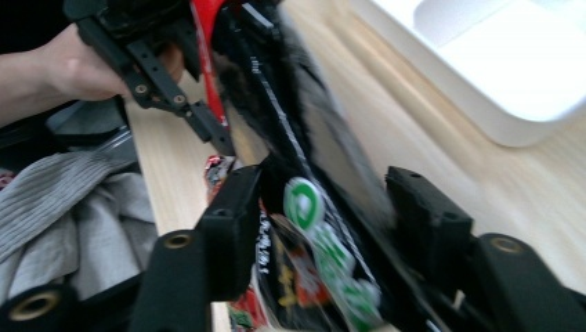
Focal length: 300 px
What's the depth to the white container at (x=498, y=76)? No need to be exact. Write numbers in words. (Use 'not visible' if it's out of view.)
twenty-three centimetres
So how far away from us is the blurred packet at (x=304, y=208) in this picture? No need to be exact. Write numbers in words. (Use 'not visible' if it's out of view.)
nine centimetres
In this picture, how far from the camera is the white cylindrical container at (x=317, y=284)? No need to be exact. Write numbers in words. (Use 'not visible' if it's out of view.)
not visible
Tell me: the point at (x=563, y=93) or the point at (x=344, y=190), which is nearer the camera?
the point at (x=344, y=190)
